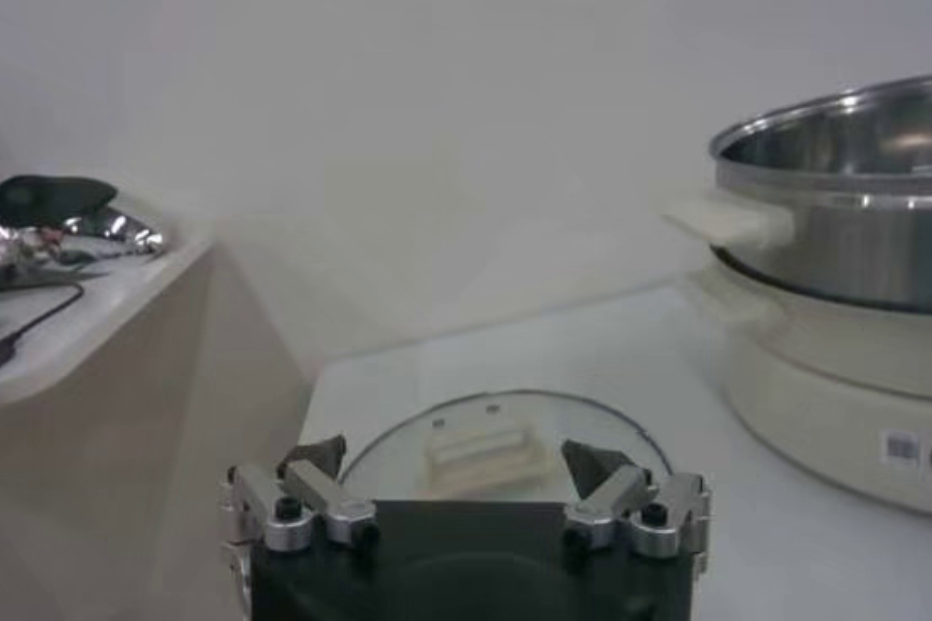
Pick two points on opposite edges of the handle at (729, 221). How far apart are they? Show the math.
Physical span ≈ 7.7 cm
Edge pixels: (677, 207), (792, 238)
Span in pixels = √((792 - 677)² + (238 - 207)²) = 119 px
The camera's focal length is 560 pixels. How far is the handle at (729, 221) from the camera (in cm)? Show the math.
Depth = focal length · physical span / span in pixels = 560 · 7.7 / 119 = 36.2 cm
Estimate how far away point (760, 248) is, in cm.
35.0
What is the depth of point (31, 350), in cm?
39.9
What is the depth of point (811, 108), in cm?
45.4
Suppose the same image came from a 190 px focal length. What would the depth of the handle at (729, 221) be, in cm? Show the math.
Depth = focal length · physical span / span in pixels = 190 · 7.7 / 119 = 12.3 cm
